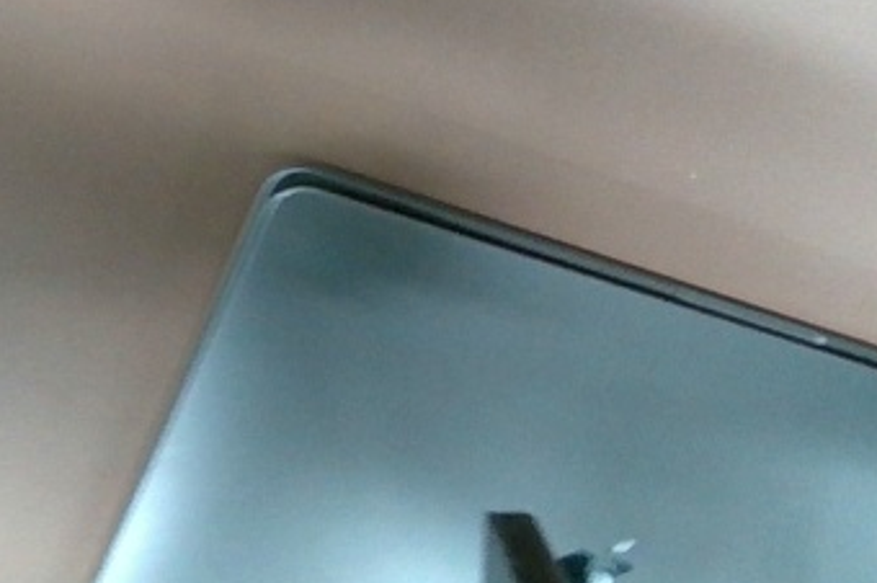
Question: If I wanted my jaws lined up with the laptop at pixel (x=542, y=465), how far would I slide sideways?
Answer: right 9.1 cm

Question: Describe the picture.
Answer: A blurry close-up shows the corner of a silvery-grey laptop with an apple-shaped logo on a plain brownish surface, with a dark gripper tip at the bottom edge.

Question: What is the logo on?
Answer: The logo is on the lid of a closed laptop.

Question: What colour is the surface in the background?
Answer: Brownish beige.

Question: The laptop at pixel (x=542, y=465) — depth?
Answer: 31.9 cm

